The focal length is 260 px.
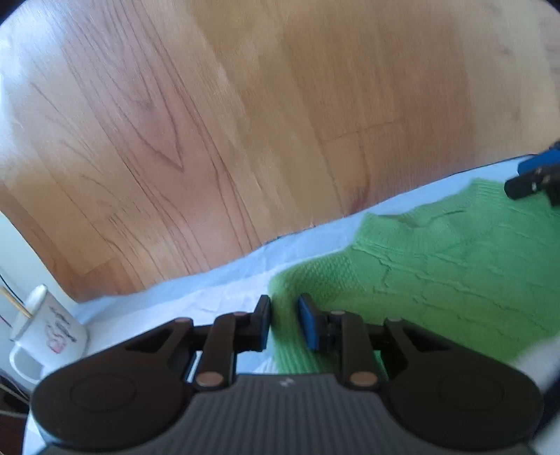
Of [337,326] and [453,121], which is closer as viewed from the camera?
[337,326]

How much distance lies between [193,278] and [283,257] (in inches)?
4.25

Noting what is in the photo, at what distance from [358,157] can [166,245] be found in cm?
22.9

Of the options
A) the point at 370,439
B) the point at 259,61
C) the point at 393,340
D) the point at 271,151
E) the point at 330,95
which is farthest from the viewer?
the point at 271,151

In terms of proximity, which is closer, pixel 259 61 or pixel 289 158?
pixel 259 61

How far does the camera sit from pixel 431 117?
0.209 m

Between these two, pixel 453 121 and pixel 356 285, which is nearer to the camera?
pixel 356 285

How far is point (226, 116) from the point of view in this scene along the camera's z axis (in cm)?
20.5

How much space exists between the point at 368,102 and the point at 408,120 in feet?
0.149

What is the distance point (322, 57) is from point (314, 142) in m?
0.081

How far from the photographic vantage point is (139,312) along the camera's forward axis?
0.262 metres

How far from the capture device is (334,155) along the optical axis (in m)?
0.233

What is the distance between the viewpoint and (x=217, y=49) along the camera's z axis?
16.6cm

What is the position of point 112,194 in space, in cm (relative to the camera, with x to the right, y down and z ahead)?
(-18.8, -5.0, 23.4)

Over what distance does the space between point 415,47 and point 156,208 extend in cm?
30.6

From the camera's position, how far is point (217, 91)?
19.0 centimetres

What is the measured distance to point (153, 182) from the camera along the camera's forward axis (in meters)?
0.235

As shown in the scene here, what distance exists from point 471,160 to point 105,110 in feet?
1.269

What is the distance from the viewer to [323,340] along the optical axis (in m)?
0.102

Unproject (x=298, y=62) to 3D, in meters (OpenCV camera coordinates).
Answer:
(0.010, -0.149, 0.181)

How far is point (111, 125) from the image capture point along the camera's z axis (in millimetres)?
189

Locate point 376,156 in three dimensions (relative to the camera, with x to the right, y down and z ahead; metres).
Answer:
(0.088, -0.082, 0.234)

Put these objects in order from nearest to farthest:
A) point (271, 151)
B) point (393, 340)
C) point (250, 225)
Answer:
point (393, 340), point (271, 151), point (250, 225)
